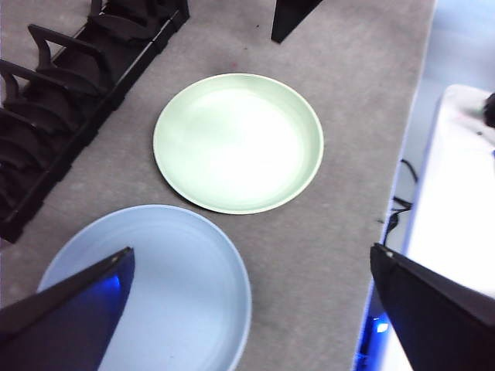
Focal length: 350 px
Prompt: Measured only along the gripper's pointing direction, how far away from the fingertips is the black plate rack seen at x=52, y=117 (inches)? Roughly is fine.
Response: approx. 12 in

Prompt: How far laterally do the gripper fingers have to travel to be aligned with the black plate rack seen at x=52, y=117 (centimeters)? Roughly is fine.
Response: 24 cm to the left

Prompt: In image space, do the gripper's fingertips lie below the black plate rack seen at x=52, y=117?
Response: yes

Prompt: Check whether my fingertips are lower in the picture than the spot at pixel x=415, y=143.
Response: yes

